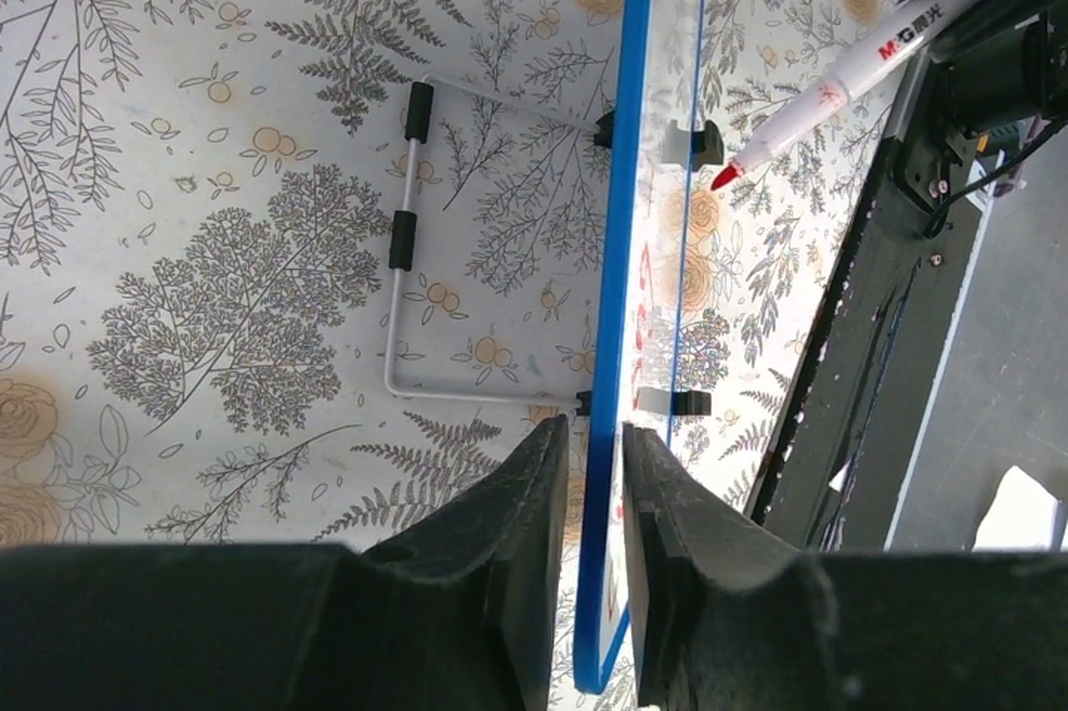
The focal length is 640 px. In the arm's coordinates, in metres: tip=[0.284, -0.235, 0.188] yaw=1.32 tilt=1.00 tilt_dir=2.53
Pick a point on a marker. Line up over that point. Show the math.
Marker: pixel (921, 28)
Spot straight below the gripper: (593, 441)
Offset right in the picture ≈ 0.055 m
Offset up in the picture ≈ 0.092 m
Picture right, in the arm's axes = (cos(yaw), sin(yaw)) = (cos(1.32), sin(1.32)) = (0.248, 0.969)
Picture up, in the arm's axes = (-sin(yaw), cos(yaw)) = (-0.969, 0.248)
Move = offset right × picture right + offset up × picture up = 0.055 × (0.248, 0.969) + 0.092 × (-0.969, 0.248) = (-0.076, 0.076) m
New position = tip + move = (0.284, -0.235) + (-0.076, 0.076) = (0.208, -0.159) m
Length of the move = √((-0.076)² + 0.076²) = 0.107 m
Lined up already (within 0.02 m)? 0.107 ≥ 0.02, so no
